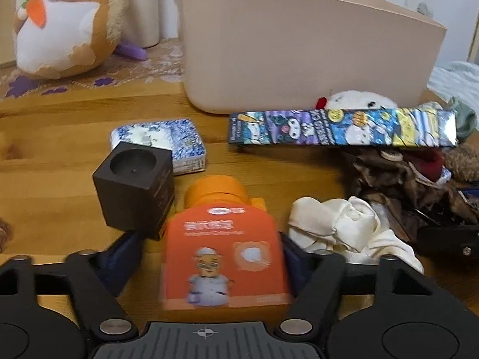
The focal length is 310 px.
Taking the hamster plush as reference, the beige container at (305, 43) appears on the right side in the photo.
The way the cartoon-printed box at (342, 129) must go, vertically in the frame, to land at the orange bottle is down.
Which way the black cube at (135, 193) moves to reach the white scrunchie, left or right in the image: right.
